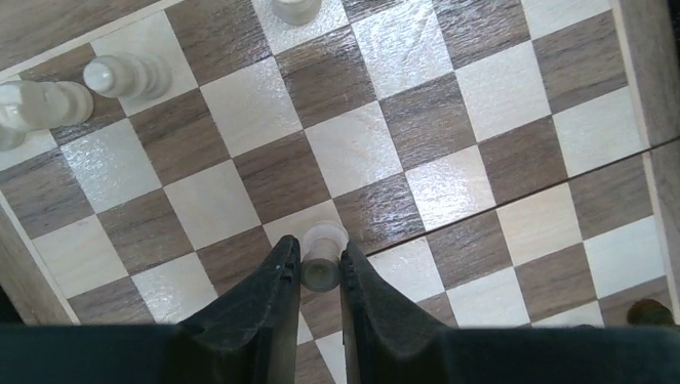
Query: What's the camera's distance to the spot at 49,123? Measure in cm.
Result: 14.4
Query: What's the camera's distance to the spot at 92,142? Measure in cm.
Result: 17.0
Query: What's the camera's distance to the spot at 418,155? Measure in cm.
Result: 17.6
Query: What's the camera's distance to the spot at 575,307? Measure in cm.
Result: 19.7
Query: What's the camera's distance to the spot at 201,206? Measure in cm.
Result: 17.8
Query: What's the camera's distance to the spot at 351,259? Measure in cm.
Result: 11.9
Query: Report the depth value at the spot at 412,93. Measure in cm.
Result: 17.0
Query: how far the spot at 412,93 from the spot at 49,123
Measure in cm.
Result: 12.8
